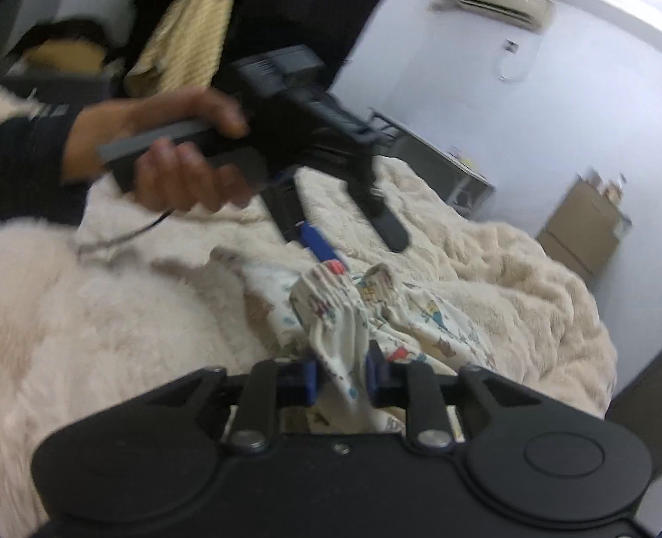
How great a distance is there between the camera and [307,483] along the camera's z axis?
4.9 cm

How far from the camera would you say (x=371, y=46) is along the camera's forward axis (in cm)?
203.6

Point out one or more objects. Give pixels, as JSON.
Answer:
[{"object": "printed garment", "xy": [335, 318]}, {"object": "dark sleeve", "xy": [28, 160]}]

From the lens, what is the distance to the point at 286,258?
49.7cm

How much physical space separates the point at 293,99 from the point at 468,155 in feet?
7.155

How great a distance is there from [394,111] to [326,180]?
200.8cm

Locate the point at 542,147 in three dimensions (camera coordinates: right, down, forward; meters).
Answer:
(1.331, -0.781, 1.586)

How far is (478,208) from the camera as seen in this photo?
1932 mm

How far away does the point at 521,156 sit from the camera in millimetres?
1702

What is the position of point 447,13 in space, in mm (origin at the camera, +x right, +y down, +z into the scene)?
(994, -2256, 1967)

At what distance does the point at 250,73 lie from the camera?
0.630 ft

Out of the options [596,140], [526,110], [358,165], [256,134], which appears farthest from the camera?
[526,110]

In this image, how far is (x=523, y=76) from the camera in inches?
63.51

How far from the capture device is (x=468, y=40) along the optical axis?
1881mm

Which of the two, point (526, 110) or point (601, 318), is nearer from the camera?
point (601, 318)

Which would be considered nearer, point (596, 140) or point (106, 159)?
point (106, 159)

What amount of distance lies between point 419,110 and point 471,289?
7.394 ft

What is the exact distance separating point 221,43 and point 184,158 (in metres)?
1.327
